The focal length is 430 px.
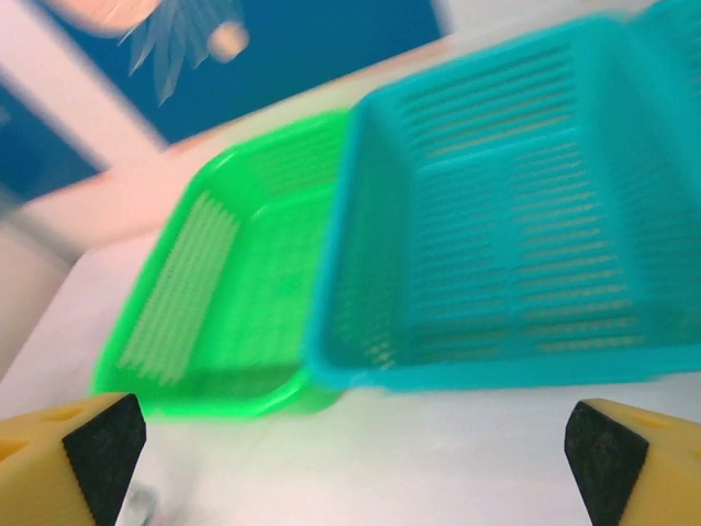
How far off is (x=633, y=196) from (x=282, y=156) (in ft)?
1.30

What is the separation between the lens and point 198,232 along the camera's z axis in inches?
21.81

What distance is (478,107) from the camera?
464 millimetres

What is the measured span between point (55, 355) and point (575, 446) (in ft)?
2.51

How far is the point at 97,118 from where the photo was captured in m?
0.59

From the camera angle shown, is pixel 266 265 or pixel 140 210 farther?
pixel 140 210

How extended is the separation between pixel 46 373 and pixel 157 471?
33.1 centimetres

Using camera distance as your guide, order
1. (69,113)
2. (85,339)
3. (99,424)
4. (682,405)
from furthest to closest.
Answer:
(85,339)
(69,113)
(682,405)
(99,424)

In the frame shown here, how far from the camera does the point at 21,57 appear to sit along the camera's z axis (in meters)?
0.53

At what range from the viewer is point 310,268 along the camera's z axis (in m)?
0.51

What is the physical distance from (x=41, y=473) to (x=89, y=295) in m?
0.77

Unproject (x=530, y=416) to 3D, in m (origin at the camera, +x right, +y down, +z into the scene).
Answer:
(0.131, 0.112, 0.313)

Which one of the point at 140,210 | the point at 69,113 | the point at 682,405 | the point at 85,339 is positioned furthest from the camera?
the point at 140,210

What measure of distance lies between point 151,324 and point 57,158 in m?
0.38

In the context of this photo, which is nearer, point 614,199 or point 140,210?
point 614,199

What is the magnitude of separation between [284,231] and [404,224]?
0.590 ft

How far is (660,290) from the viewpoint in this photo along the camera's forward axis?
295mm

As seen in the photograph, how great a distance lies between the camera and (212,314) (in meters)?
0.53

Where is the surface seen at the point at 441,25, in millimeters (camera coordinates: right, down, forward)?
(92, -242, 437)

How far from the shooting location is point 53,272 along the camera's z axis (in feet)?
2.76

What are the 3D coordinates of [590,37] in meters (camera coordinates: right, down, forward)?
(0.218, -0.204, 0.388)

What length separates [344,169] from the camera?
0.41 metres

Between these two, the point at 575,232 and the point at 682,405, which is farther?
the point at 575,232
